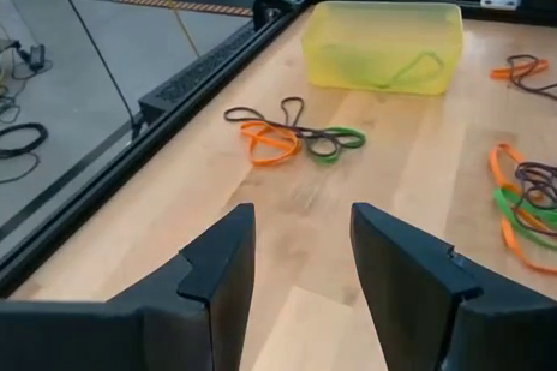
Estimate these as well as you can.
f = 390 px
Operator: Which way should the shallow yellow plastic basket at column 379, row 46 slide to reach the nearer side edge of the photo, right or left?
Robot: right
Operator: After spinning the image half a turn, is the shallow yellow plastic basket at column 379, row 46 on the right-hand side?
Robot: no
